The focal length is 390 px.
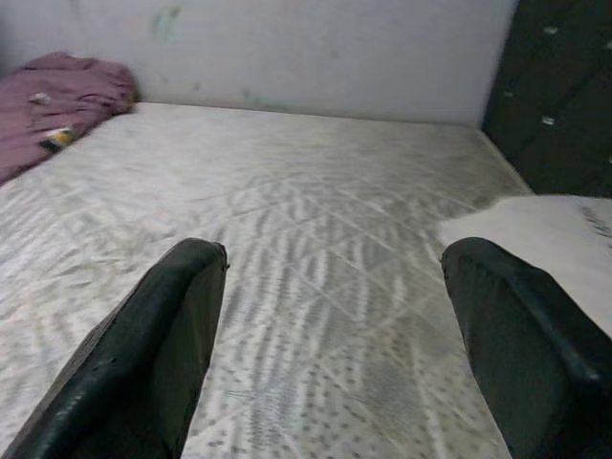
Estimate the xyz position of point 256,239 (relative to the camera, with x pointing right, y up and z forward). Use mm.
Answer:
(-97, -28, 751)

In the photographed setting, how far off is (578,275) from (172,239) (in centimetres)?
64.2

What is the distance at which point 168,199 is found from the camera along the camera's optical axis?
0.865m

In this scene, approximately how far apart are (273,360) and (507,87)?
107.1 centimetres

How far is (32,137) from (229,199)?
629 millimetres

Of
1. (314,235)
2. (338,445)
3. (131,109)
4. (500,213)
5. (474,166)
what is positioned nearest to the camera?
(338,445)

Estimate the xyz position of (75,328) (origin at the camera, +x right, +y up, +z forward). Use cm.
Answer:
(-33.3, -14.8, 55.6)

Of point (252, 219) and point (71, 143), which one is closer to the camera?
point (252, 219)

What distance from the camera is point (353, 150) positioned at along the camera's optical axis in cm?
113.1

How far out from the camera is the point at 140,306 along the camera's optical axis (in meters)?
0.066

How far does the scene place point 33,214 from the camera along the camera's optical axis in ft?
2.617

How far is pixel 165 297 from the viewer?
0.069m

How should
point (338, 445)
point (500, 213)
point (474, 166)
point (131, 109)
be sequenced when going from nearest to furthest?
1. point (338, 445)
2. point (500, 213)
3. point (474, 166)
4. point (131, 109)

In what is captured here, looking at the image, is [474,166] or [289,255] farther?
[474,166]

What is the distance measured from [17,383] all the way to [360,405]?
1.397ft

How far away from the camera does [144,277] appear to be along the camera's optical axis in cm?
7.6

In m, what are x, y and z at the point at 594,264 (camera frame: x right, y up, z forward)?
(0.344, -0.047, 0.465)

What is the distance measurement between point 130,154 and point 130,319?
3.639 feet

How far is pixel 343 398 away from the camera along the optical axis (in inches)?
19.12

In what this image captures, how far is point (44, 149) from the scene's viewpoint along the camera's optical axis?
102.5 centimetres

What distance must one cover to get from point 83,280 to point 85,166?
18.30 inches

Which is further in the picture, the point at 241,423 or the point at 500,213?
the point at 500,213

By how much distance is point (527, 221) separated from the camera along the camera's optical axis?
579 mm
